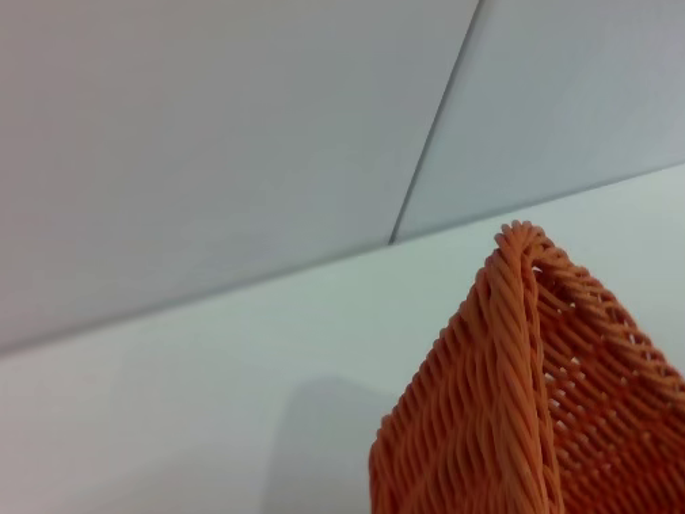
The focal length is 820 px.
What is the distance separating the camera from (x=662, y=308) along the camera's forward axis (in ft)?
1.863

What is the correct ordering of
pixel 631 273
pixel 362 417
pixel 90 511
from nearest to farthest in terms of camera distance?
pixel 90 511 < pixel 362 417 < pixel 631 273

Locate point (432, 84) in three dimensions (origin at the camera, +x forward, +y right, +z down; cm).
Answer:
(45.7, 4.9, -9.4)

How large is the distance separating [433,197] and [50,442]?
280mm

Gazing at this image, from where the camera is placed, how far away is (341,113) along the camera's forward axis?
43.5 cm

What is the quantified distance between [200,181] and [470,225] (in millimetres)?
240

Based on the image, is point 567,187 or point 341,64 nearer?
point 341,64

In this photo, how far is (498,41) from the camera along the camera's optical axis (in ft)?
1.505

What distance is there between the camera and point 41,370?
1.379 feet

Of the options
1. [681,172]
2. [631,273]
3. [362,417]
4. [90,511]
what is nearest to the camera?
[90,511]

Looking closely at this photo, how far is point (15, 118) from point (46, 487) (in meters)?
0.165

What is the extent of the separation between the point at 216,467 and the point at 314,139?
0.576 ft

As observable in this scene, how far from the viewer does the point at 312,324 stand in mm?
486

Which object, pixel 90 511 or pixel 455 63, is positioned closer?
pixel 90 511

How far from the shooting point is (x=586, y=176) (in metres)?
0.632

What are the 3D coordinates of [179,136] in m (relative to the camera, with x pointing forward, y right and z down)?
(0.387, -0.076, -0.056)

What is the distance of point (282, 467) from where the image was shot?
408 millimetres

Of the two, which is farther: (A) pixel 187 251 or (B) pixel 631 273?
(B) pixel 631 273

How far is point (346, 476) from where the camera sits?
411mm

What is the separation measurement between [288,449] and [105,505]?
0.303 feet

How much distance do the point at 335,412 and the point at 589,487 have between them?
0.439 feet

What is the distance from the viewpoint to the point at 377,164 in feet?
1.586

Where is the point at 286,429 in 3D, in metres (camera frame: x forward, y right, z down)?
(0.425, -0.029, 0.089)
